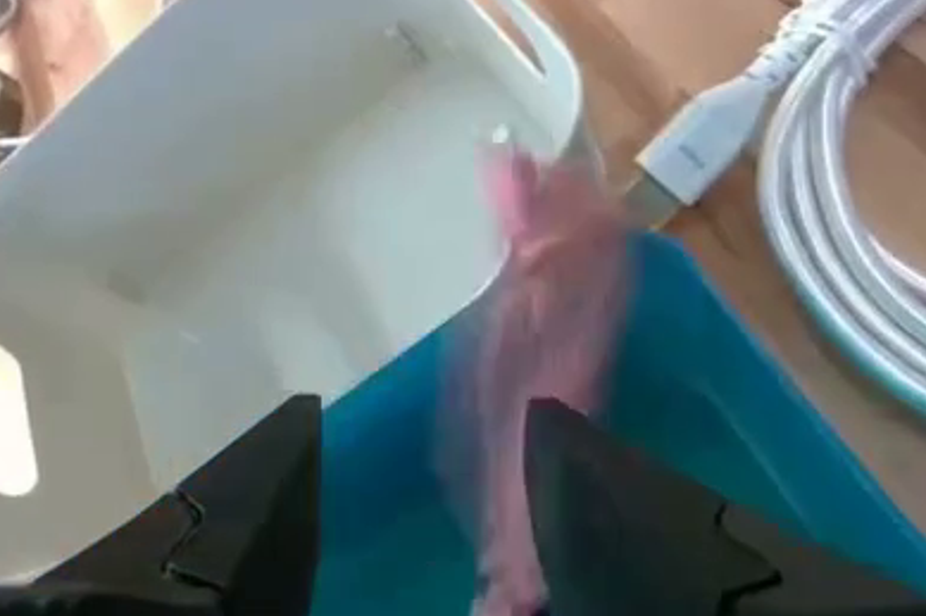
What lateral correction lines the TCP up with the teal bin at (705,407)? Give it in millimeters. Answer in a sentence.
Relative to the jaws, the side-to-side position of the teal bin at (705,407) is 75 mm right.
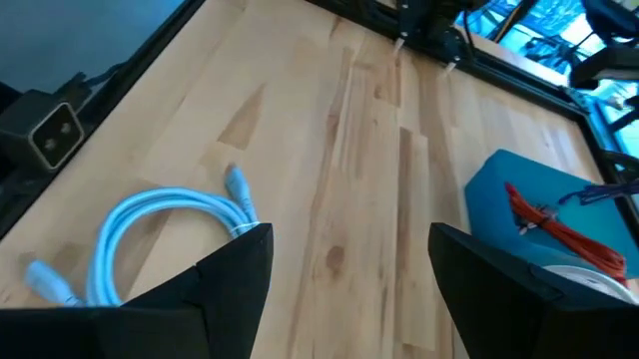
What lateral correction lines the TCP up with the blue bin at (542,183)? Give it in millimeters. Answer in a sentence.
Relative to the jaws, the side-to-side position of the blue bin at (542,183) is 274 mm right.
